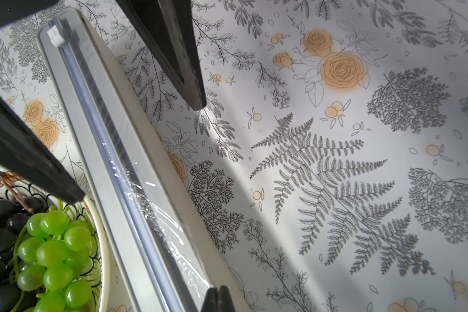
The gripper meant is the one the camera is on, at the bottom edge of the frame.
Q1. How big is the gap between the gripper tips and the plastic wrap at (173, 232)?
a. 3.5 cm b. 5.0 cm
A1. b

